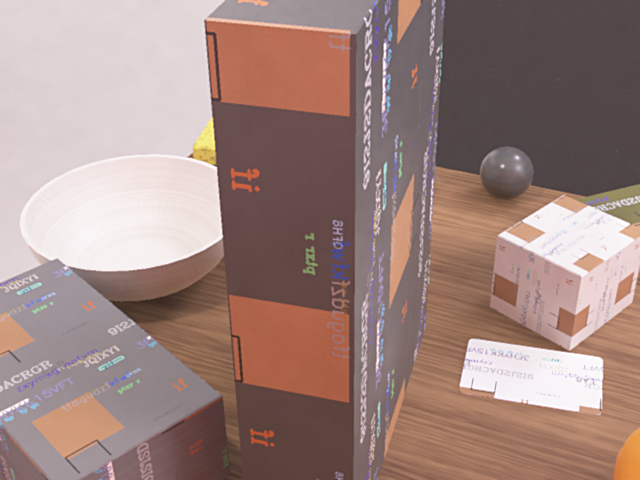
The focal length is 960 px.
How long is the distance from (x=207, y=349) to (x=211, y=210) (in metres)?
0.14

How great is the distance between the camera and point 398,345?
543mm

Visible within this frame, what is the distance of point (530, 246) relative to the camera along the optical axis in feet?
2.05

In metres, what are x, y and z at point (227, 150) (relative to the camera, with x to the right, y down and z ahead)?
(-0.037, -0.035, 0.381)

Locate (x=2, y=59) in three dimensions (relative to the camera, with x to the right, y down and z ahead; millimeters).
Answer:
(-1068, -607, 3242)

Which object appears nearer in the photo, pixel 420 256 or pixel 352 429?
pixel 352 429

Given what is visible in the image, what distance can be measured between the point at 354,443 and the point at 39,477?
15.8 centimetres

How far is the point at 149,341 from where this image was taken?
54.9 centimetres

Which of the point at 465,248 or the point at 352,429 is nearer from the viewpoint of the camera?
the point at 352,429

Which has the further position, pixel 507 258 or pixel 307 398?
pixel 507 258

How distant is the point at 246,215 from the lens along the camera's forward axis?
1.298 feet

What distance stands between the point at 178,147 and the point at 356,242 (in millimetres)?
2358

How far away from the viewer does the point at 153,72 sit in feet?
10.28

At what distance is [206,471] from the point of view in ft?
1.73

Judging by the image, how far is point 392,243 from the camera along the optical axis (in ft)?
1.56

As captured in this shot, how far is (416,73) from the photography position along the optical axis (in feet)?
1.55

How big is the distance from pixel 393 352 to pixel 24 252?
1890mm
